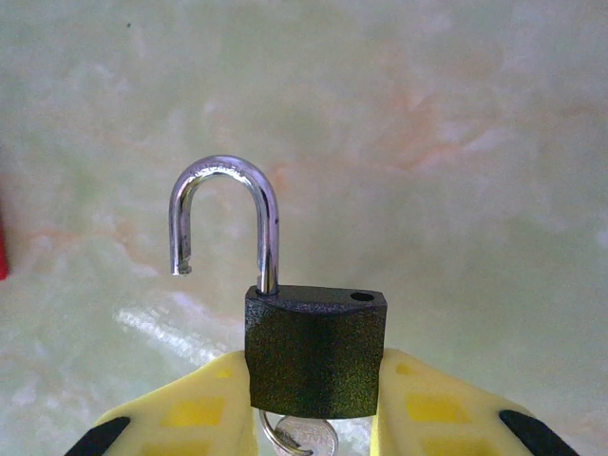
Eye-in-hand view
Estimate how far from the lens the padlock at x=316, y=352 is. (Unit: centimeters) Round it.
8 centimeters
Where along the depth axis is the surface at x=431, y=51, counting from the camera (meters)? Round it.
0.12 meters
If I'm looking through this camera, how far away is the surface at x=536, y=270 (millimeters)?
117 millimeters
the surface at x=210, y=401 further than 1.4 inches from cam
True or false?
true
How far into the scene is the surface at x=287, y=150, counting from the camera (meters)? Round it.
0.13 meters
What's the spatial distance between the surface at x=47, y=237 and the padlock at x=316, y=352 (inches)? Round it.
5 inches
